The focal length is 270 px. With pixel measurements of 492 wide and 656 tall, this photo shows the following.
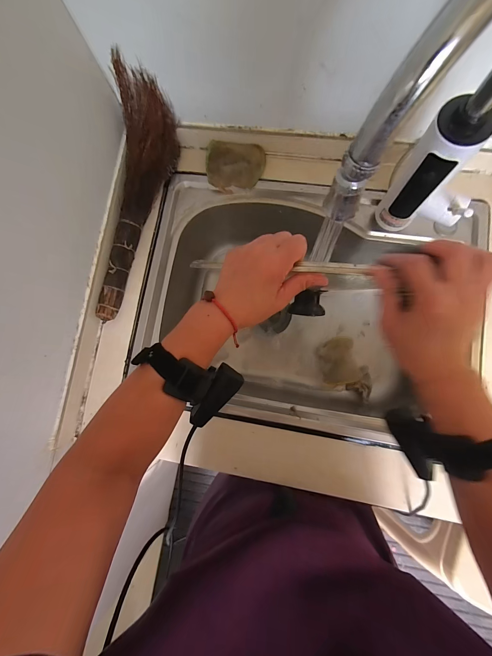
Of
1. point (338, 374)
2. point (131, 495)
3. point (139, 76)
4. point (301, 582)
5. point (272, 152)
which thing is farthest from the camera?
point (338, 374)

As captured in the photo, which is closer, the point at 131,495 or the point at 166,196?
the point at 131,495

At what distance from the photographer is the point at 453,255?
23.4cm

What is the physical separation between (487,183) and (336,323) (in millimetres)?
363

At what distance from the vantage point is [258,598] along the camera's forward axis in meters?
0.19

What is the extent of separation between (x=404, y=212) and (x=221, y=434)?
0.45 metres

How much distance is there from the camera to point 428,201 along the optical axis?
1.280 feet

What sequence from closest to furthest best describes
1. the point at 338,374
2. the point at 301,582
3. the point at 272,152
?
the point at 301,582 < the point at 272,152 < the point at 338,374

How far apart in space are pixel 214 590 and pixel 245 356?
1.511ft

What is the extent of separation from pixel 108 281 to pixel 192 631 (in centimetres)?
46.6

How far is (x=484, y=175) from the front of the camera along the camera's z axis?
484 mm

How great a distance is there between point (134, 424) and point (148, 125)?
0.50 m

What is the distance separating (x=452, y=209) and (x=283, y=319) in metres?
0.37

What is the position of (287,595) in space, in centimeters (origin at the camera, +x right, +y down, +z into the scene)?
(3.0, 19.0, 19.5)

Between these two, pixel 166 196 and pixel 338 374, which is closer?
pixel 166 196

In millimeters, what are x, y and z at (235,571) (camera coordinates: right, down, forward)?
(-8, 181, 204)

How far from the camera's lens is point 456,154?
0.958 feet

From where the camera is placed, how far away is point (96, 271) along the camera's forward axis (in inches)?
18.75

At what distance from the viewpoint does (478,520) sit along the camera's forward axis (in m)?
0.23

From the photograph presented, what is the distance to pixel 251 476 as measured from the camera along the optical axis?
44.4 cm

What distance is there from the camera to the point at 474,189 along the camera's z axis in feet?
1.59

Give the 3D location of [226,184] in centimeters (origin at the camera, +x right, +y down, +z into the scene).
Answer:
(-3.6, -26.6, 51.0)

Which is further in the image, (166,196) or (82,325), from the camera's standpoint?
(166,196)
